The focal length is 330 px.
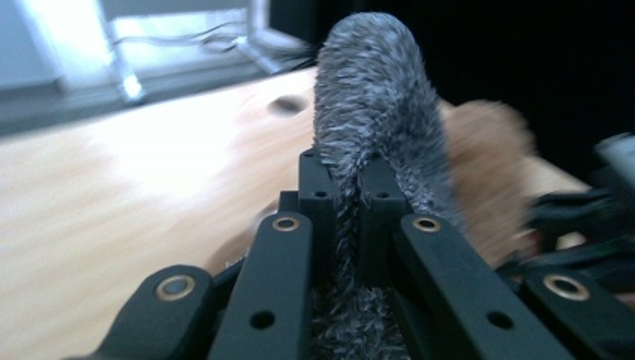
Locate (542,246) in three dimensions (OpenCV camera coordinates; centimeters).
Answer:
(18.4, 5.4, 26.4)

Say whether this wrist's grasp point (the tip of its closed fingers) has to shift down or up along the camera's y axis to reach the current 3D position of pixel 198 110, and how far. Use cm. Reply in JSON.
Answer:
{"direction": "up", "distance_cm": 9.4}

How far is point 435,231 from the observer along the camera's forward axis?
74mm

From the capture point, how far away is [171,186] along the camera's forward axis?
1.146 feet

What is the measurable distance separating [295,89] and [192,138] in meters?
0.200

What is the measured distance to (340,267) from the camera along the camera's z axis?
95 mm

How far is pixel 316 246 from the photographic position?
88 mm

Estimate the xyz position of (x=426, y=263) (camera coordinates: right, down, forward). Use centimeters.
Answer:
(2.2, 1.6, 6.5)

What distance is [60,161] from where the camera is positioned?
0.354 metres

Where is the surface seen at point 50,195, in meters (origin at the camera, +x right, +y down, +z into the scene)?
(-0.266, 0.015, 0.320)

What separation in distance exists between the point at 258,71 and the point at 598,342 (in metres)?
2.015

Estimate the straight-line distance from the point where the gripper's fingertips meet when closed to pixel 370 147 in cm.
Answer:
1.5

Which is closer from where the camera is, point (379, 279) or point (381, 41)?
point (379, 279)

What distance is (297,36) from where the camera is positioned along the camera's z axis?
1887 mm

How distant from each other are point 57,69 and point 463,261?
2074mm

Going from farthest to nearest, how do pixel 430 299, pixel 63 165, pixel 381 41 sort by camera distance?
pixel 63 165 → pixel 381 41 → pixel 430 299

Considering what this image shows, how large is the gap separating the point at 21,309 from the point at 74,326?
43 millimetres

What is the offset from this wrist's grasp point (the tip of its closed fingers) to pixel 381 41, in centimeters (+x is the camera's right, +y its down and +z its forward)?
(2.0, -4.9, 1.8)

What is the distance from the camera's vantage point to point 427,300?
6.3cm

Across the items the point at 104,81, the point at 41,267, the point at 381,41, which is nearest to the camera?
the point at 381,41

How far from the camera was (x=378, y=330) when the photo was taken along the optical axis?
0.302 ft

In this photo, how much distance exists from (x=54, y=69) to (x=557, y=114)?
205.0cm

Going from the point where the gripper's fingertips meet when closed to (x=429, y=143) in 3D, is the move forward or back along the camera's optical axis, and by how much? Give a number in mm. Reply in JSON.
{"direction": "forward", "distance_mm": 31}

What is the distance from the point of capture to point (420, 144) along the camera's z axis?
136 millimetres

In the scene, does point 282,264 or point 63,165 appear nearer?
point 282,264

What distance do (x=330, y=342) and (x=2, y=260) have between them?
0.320 metres

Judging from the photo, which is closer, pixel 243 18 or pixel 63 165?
pixel 63 165
